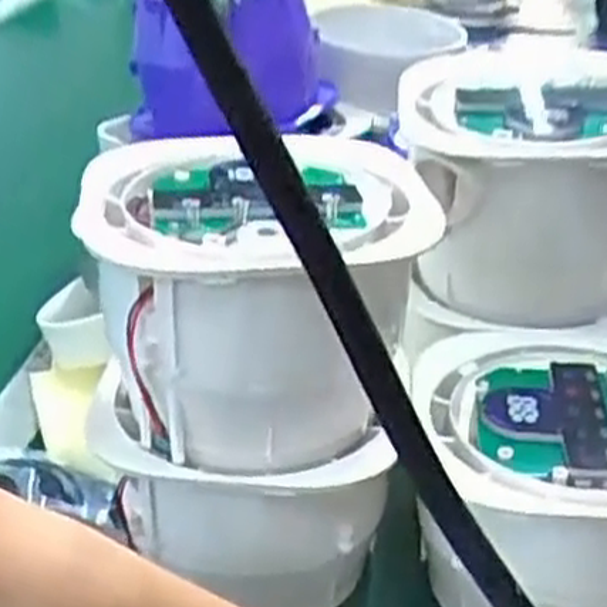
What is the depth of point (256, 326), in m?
0.365
